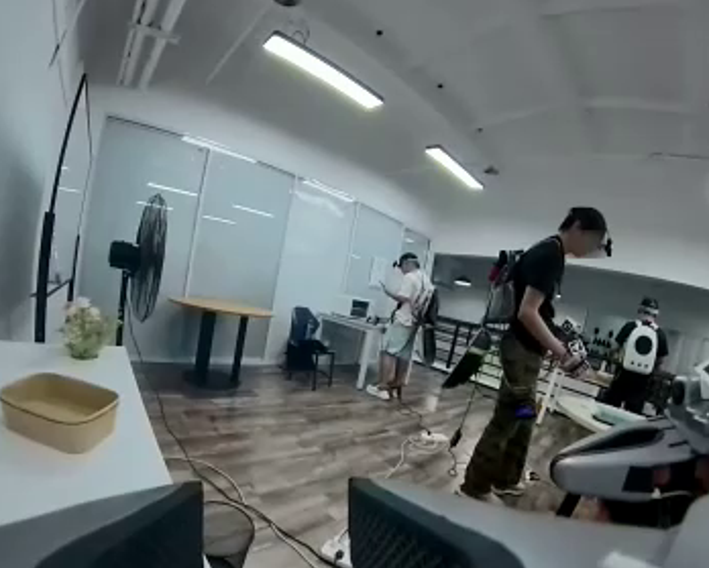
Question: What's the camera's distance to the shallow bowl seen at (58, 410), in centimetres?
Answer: 29.6 centimetres.

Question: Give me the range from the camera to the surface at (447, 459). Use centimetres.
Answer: 209.7 centimetres.

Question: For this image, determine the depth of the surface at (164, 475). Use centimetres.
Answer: 27.5 centimetres.

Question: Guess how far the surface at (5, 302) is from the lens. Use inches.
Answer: 36.3 inches.

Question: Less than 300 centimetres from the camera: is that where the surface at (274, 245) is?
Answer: Nope.

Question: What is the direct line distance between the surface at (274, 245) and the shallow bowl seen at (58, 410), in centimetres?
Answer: 341.1 centimetres.

